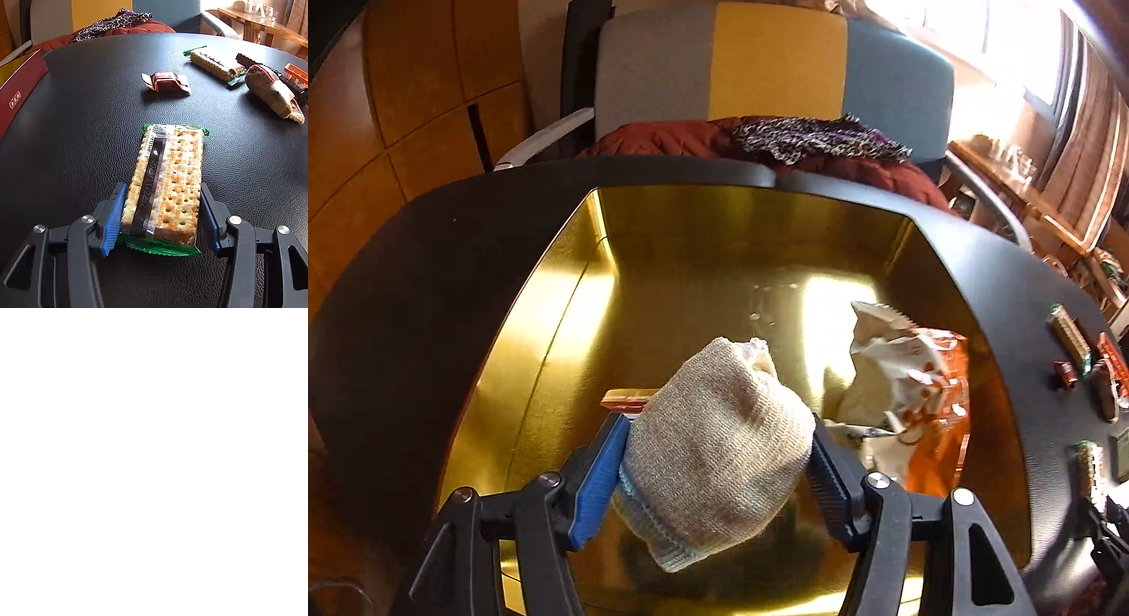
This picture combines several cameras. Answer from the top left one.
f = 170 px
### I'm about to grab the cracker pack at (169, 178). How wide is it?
Approx. 47 mm.

